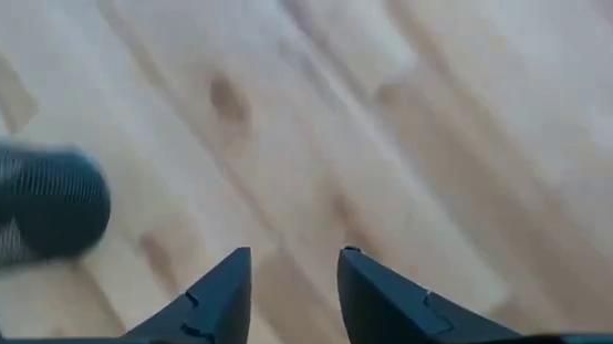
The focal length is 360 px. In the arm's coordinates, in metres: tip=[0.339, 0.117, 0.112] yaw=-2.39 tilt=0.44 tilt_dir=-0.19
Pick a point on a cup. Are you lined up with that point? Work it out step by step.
Cup: pixel (21, 210)
Going straight down, the gripper lands at: (334, 229)
Gap right in the picture ≈ -0.155 m
Gap up in the picture ≈ 0.012 m
Picture right, in the arm's axes = (cos(yaw), sin(yaw)) = (cos(-2.39), sin(-2.39)) = (-0.731, -0.683)
Picture up, in the arm's axes = (-sin(yaw), cos(yaw)) = (0.683, -0.731)
Move = gap right × picture right + gap up × picture up = -0.155 × (-0.731, -0.683) + 0.012 × (0.683, -0.731) = (0.122, 0.097) m
Goal = tip + move = (0.339, 0.117) + (0.122, 0.097) = (0.461, 0.214) m
Distance to move = √(0.122² + 0.097²) = 0.156 m
Lined up (within 0.02 m)? 0.156 ≥ 0.02, so no
